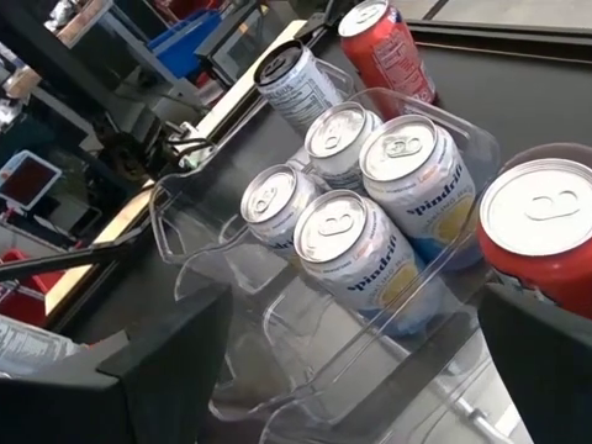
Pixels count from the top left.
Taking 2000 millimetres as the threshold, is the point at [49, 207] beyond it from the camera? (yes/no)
Yes
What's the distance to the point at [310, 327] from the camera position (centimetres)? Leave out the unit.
38.4
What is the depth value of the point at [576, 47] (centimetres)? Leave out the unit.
36.2
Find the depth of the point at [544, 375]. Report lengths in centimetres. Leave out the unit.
7.6
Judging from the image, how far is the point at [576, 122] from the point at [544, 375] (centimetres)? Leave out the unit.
34.5
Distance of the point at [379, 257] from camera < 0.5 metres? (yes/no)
Yes
